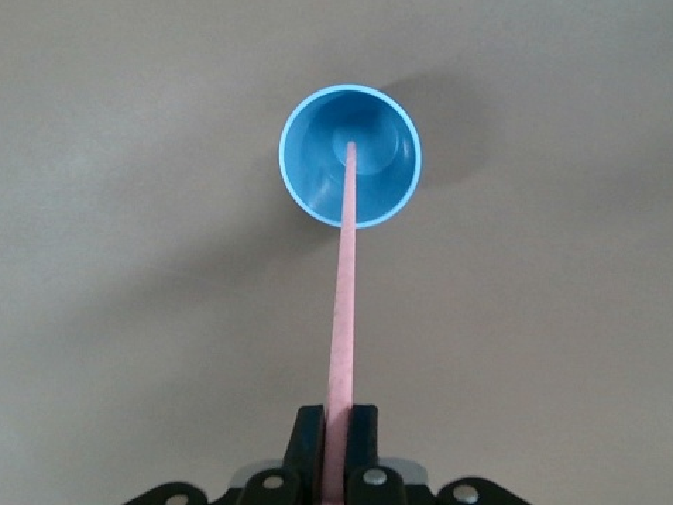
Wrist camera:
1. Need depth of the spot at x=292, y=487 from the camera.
4.6 in.
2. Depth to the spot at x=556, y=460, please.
17.8 in.
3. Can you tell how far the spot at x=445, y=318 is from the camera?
16.9 in.
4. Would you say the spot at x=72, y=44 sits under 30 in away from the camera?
Yes.
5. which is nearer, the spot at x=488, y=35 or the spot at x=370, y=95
The spot at x=370, y=95.
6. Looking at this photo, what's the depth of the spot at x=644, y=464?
17.4 in.
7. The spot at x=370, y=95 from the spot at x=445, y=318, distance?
8.0 in.
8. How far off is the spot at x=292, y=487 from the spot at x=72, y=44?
15.7 in.
